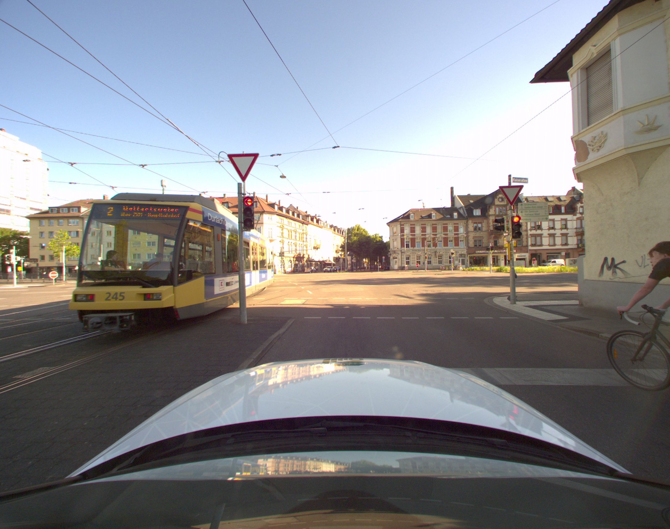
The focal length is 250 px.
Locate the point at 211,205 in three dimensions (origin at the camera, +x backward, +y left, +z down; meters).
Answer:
(-7.06, 3.61, -1.60)

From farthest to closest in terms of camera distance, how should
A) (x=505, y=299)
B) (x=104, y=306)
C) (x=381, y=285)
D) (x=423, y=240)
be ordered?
(x=423, y=240), (x=381, y=285), (x=505, y=299), (x=104, y=306)

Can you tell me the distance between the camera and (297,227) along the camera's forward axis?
232 feet

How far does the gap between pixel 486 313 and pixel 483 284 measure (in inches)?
404

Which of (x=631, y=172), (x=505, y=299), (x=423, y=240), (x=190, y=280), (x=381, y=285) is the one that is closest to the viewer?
(x=190, y=280)

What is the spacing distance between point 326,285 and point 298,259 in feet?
178

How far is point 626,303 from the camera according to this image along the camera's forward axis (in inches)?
119

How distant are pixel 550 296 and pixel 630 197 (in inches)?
197

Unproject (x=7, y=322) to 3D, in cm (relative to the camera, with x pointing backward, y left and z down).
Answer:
(-704, 932, 165)

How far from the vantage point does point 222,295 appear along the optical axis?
7.03 meters

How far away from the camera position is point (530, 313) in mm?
7438

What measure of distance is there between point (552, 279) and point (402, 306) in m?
18.0

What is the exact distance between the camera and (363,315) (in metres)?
7.45

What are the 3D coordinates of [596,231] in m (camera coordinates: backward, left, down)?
(-7.19, -7.37, -0.90)

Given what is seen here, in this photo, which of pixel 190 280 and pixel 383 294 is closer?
pixel 190 280

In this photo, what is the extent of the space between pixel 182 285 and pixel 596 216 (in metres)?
11.0

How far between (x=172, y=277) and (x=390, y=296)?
8.59 metres

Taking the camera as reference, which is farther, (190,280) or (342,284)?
(342,284)

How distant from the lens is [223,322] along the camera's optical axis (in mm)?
6338

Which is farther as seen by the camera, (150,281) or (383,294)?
(383,294)

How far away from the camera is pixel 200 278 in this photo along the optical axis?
19.5 ft

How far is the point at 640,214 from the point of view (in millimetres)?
6101

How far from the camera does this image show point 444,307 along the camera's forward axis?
8468 mm
